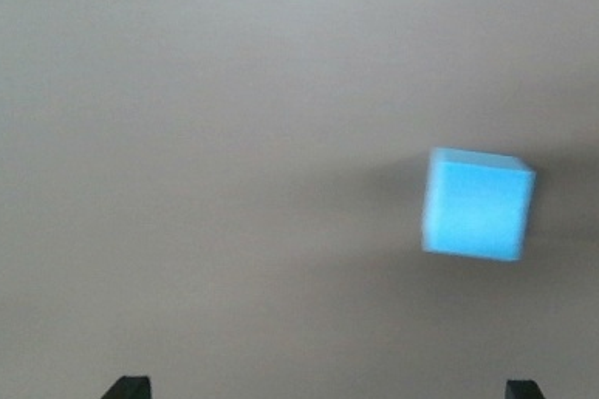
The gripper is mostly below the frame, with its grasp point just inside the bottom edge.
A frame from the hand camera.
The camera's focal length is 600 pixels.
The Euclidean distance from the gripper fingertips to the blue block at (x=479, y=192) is 26.9 centimeters.
